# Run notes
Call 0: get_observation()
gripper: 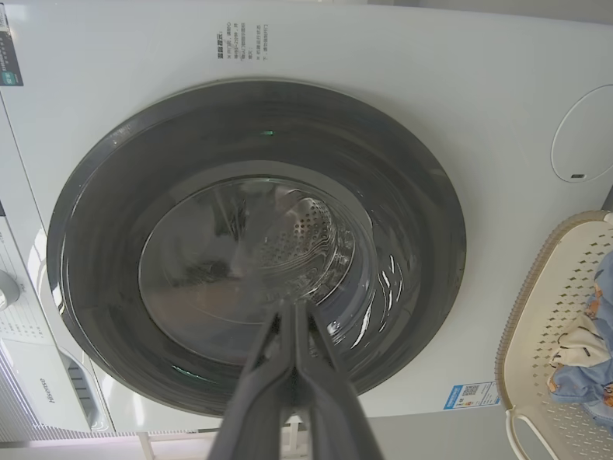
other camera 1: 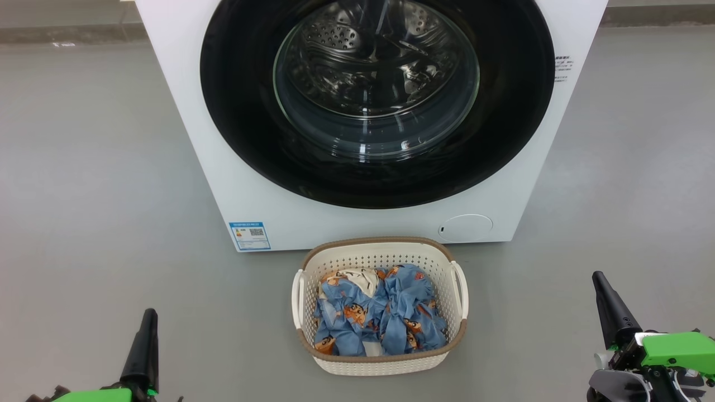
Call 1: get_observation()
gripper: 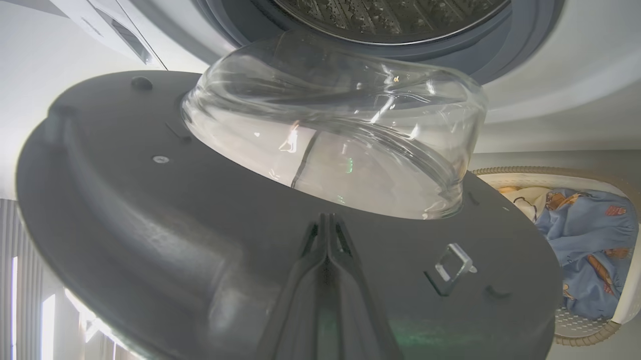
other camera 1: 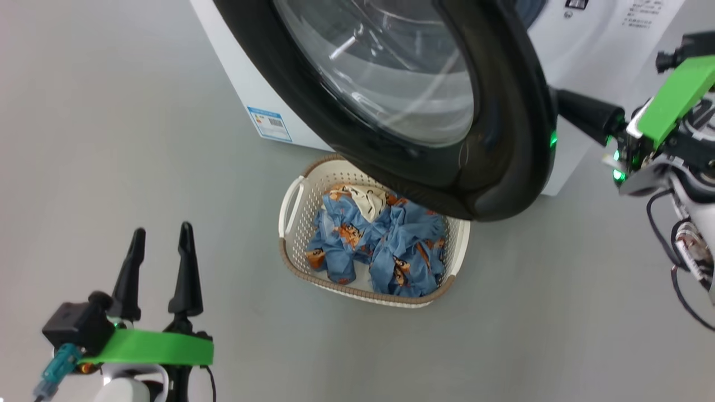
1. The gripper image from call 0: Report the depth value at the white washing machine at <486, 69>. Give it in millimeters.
416 mm.
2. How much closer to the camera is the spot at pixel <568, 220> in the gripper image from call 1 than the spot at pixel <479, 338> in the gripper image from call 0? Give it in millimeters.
226 mm.
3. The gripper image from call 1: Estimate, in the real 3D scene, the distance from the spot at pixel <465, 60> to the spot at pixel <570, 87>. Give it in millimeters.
120 mm.
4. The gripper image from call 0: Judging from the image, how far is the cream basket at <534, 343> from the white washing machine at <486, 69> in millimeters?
350 mm.
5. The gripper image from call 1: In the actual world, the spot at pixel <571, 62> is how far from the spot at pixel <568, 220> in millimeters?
264 mm.
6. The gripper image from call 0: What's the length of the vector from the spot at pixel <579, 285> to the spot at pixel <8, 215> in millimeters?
675 mm.
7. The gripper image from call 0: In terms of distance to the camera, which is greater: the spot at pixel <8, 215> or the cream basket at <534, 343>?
The cream basket at <534, 343>.
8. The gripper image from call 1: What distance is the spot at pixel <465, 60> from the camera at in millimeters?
319 mm.
